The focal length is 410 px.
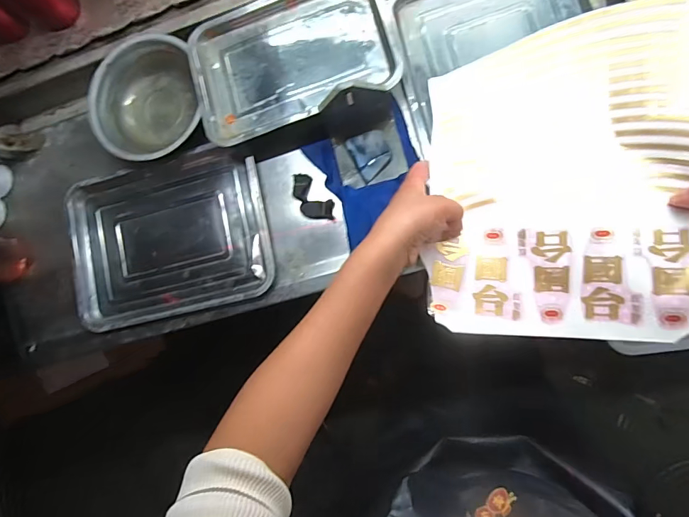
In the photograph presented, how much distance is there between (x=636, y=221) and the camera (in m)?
0.375

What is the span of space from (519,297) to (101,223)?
674mm

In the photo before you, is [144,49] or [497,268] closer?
[497,268]

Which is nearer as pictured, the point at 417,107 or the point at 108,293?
the point at 417,107

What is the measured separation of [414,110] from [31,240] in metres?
0.735

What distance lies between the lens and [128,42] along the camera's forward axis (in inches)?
25.74

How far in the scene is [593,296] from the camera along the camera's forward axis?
38.4cm

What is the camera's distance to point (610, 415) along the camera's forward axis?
1.193 m

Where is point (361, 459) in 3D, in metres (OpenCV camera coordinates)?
(0.029, 0.337, 0.683)

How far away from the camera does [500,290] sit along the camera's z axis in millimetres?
410

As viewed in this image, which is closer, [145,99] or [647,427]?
[145,99]

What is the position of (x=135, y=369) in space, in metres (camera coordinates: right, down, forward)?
(-0.739, 0.392, 1.436)

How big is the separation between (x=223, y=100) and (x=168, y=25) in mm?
165

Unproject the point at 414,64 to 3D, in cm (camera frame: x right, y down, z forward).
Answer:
(10.7, -29.4, 61.6)

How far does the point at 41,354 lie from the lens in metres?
0.764

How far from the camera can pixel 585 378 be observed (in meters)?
1.220

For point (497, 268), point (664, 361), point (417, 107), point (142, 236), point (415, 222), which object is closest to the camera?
point (415, 222)

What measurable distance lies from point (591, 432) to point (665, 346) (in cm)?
44.2

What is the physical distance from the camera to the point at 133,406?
1.514m

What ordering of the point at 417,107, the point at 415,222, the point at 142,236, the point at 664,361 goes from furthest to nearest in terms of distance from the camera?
the point at 664,361 > the point at 142,236 > the point at 417,107 > the point at 415,222

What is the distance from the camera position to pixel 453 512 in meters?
0.361

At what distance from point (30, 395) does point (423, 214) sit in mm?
1384

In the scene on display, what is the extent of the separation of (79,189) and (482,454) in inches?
29.96
